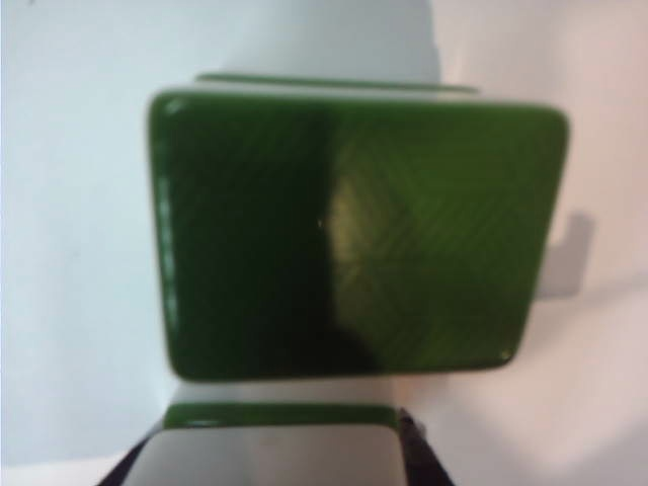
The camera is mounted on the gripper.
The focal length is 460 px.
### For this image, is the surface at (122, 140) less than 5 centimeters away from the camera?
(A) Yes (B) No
B

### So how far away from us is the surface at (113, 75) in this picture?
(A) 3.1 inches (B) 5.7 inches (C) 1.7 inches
A

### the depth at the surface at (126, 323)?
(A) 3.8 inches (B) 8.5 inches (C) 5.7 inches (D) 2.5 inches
A

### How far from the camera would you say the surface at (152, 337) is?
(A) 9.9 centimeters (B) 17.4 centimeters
A

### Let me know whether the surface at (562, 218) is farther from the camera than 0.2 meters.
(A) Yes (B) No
B

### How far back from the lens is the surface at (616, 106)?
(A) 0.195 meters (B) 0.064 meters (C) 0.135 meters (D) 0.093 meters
D

